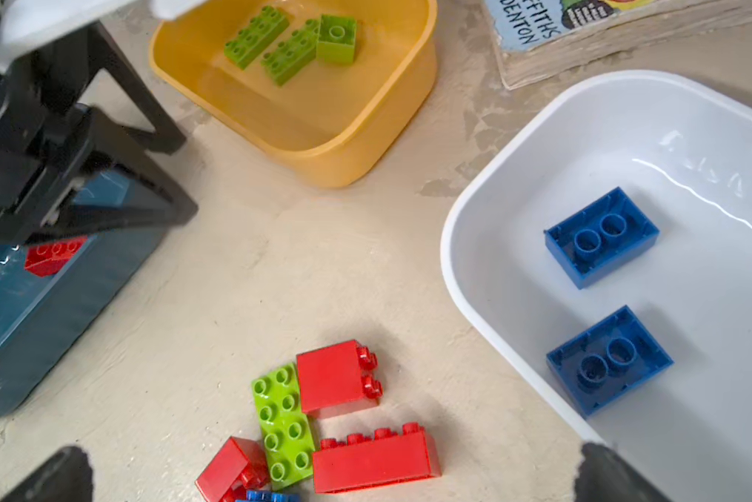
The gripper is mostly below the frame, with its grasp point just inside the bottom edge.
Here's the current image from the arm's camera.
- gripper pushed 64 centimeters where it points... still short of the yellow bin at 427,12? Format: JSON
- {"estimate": false}
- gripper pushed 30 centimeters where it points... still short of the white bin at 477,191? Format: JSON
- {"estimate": false}
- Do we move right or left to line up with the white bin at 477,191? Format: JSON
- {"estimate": "right"}
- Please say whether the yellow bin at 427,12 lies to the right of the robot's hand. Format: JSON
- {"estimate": true}
